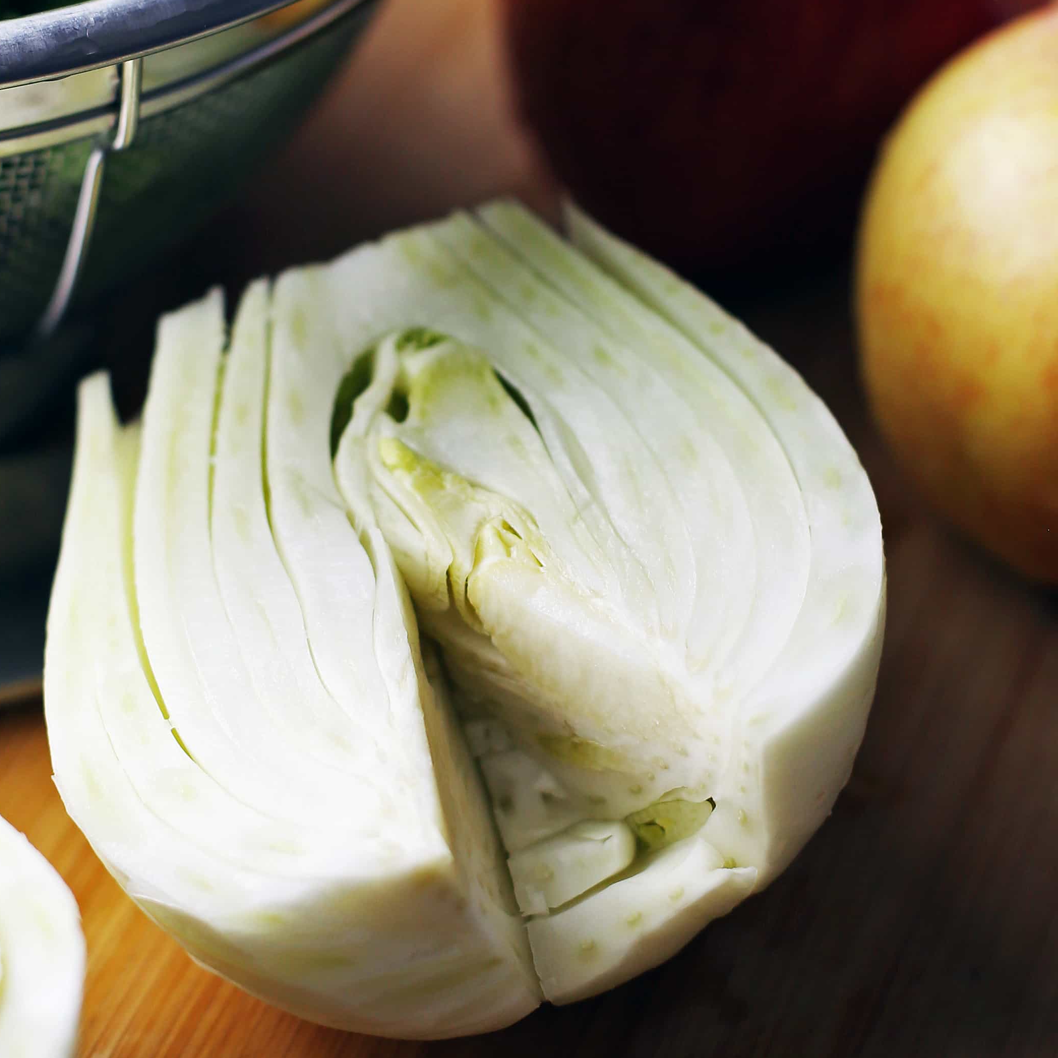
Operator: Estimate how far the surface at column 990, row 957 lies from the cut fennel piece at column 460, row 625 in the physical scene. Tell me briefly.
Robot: 7.3 centimetres
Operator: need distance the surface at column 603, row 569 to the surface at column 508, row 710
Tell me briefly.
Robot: About 1.9 centimetres apart.
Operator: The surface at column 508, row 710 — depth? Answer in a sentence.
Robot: I'd say 34.9 centimetres.
